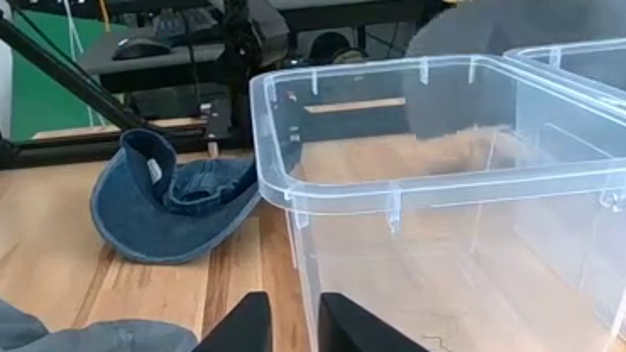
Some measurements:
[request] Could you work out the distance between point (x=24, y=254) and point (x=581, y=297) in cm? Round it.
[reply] 45 centimeters
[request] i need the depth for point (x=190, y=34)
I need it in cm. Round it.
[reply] 124 centimeters
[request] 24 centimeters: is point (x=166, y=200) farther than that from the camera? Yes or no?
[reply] yes
